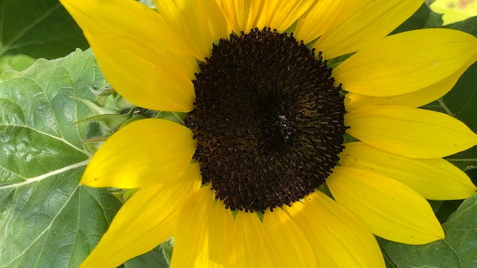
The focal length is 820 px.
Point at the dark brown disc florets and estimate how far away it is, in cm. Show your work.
Pixel: (266, 120)
Opposite edges: (264, 29), (266, 208)
Size in the image = √((266 − 264)² + (208 − 29)²) = 179 px
Physical size ≈ 6.1 cm
Depth = focal length × physical size ÷ size in the image = 820 × 6.1 ÷ 179 = 27.9 cm
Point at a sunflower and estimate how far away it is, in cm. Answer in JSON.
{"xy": [271, 119], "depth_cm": 28.0}
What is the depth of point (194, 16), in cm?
25.5
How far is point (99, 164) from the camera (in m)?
0.229
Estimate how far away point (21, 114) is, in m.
0.310
